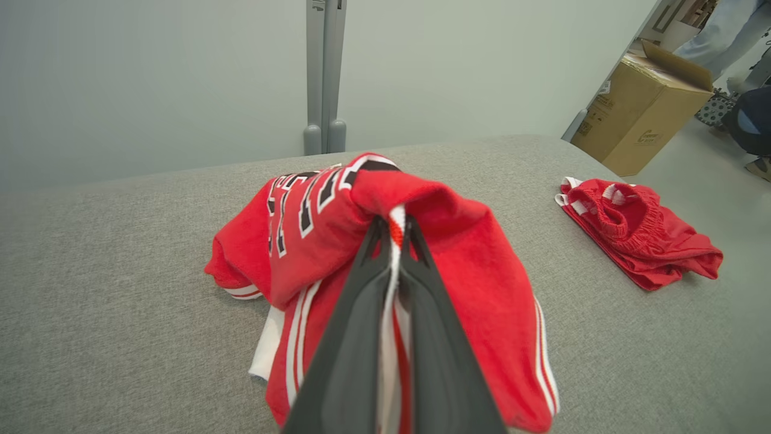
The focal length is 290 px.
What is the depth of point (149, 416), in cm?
14.7
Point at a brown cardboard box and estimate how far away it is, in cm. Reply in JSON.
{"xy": [659, 92], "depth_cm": 80.6}
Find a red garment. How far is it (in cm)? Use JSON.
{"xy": [654, 246], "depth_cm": 28.6}
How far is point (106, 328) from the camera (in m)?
0.17
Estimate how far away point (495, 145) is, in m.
0.42
